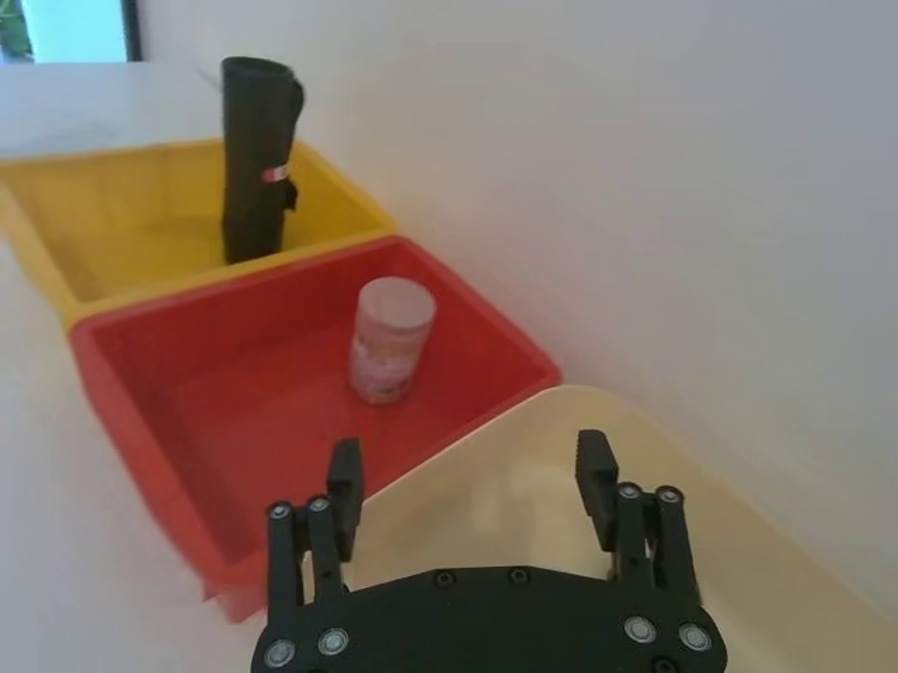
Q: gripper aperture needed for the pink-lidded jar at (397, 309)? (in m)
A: About 0.045 m
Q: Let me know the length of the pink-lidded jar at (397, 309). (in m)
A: About 0.088 m
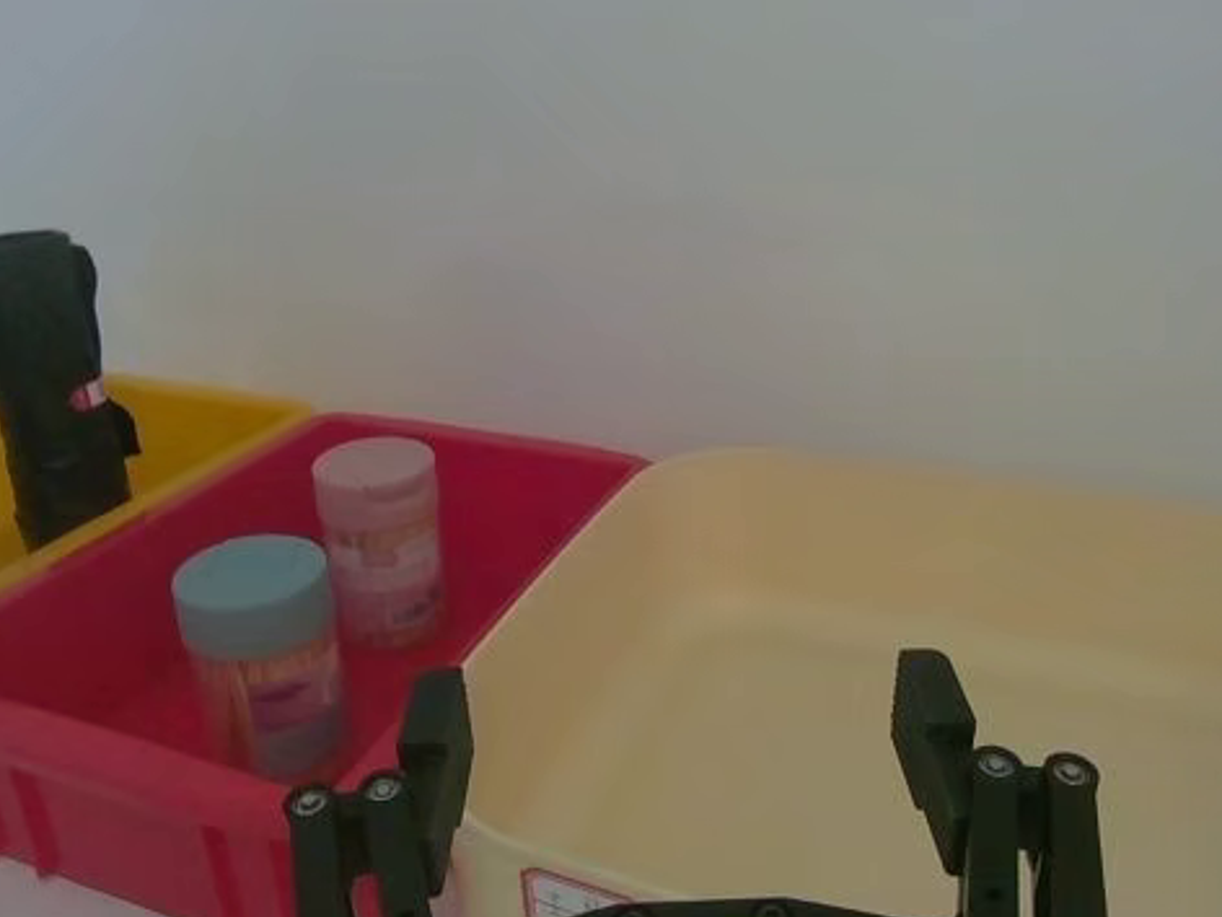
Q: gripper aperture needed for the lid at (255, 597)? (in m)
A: About 0.046 m
